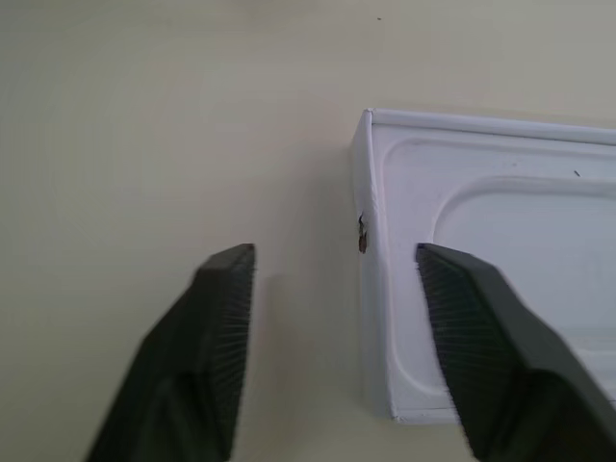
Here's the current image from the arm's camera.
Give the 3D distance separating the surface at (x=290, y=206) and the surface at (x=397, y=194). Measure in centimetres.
3.5 cm
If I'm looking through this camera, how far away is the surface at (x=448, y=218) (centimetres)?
12.8 cm
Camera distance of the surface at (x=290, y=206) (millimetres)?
129 mm
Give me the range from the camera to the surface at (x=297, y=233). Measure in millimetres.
126 mm
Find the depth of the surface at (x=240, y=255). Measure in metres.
0.087 m
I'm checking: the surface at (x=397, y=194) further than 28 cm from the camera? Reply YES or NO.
NO
